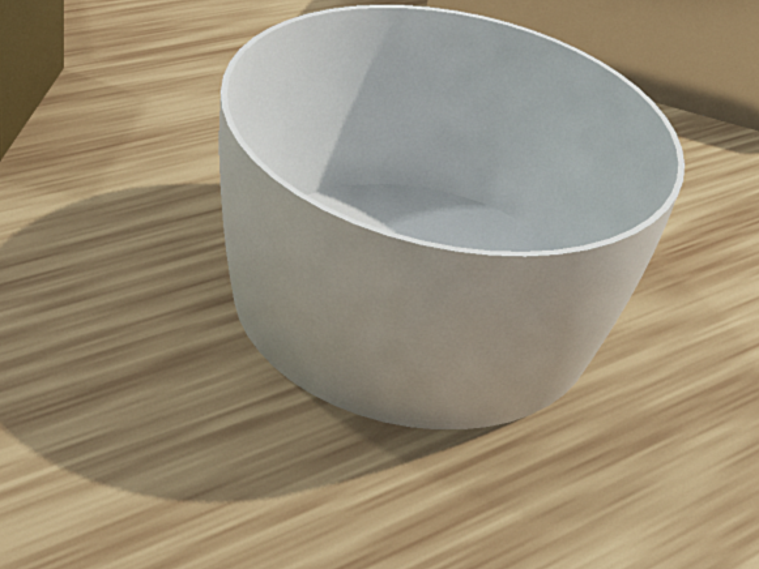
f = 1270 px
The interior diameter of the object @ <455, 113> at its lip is 9.6 cm.
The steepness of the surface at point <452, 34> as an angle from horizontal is 88 deg.
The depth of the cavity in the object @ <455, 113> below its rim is 4.7 cm.
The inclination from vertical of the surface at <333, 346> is 9 deg.
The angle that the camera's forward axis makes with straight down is 52 deg.
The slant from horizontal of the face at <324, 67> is 85 deg.
